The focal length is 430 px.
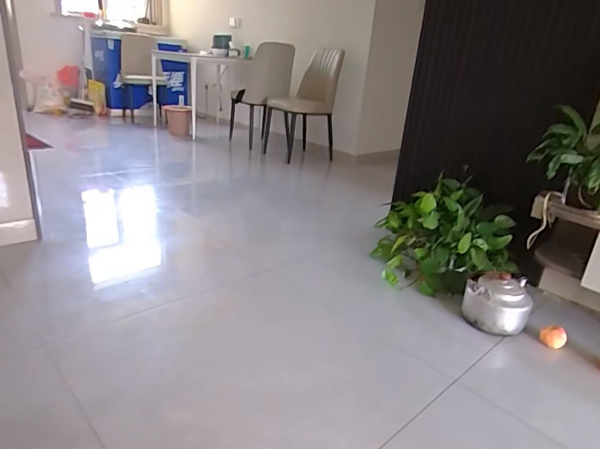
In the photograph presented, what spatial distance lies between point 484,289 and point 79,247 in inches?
57.98

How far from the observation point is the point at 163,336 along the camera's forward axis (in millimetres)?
1262

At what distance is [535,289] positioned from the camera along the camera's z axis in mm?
1642

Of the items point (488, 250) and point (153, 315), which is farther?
point (488, 250)

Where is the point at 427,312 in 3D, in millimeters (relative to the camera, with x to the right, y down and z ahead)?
(437, 304, 1471)

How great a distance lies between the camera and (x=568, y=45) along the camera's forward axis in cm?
165.2

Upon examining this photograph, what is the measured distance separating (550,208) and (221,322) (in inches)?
44.78

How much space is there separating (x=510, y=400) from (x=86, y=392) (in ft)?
3.76

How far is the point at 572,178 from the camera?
131.1 cm

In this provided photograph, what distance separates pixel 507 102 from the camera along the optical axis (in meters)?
1.79

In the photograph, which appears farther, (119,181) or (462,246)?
(119,181)

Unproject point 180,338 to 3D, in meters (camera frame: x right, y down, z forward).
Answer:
(-0.353, 0.336, 1.261)

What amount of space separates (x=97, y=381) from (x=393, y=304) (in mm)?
958

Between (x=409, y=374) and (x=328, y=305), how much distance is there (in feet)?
1.26

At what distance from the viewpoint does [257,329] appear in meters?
1.33

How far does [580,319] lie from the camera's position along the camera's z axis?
1.51 meters

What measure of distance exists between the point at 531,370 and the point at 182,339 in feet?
3.36

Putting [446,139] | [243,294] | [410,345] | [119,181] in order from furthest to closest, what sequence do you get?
[119,181]
[446,139]
[243,294]
[410,345]

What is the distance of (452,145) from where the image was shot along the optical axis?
192.2 centimetres

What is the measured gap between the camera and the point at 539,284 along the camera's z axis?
5.399 ft

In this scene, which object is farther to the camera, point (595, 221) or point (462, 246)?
point (462, 246)

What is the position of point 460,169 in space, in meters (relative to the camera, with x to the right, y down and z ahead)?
(0.689, -0.239, 1.843)

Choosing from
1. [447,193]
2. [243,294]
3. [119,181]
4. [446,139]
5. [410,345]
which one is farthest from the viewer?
[119,181]
